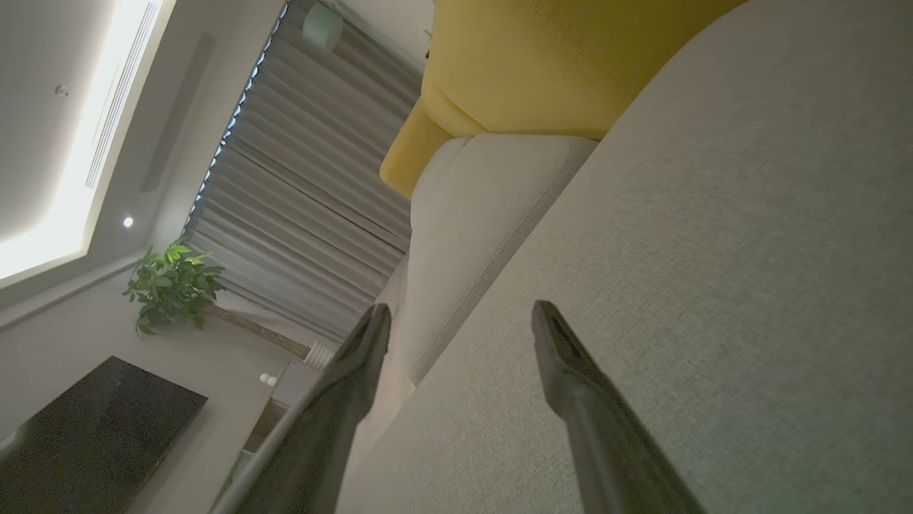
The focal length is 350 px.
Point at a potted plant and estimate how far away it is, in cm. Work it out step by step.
Location: (170, 285)
Opposite edges: (147, 334), (192, 255)
Apparent size = sqrt((192 - 147)^2 + (334 - 255)^2) = 91 px
Physical size: about 70.8 cm
Depth = focal length * physical size / apparent size = 350 * 70.8 / 91 = 272.3 cm
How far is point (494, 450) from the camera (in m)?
0.255
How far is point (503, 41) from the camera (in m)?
0.560
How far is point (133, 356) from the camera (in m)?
2.491
